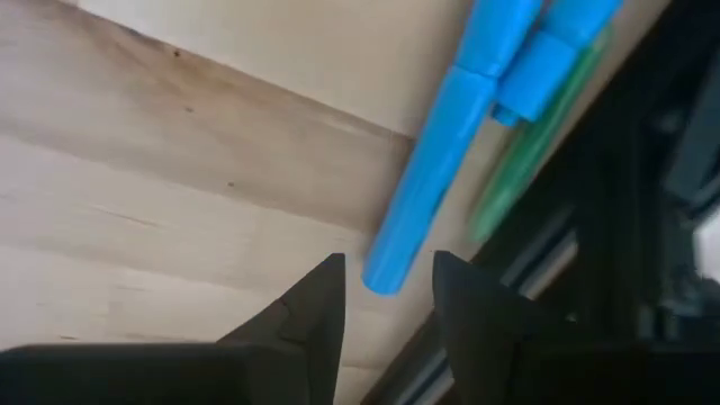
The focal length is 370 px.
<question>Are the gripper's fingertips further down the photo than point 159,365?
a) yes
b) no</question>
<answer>b</answer>
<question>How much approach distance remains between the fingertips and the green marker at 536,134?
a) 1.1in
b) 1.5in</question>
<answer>b</answer>
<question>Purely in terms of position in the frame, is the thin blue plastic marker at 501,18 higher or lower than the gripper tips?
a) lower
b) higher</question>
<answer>b</answer>
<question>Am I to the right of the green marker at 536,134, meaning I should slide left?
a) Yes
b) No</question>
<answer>b</answer>
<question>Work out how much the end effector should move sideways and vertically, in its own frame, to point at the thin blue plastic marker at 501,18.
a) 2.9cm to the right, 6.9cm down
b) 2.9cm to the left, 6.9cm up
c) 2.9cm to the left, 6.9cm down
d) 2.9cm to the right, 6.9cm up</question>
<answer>d</answer>
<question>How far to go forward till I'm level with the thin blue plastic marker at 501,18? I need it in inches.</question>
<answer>0.6in.</answer>
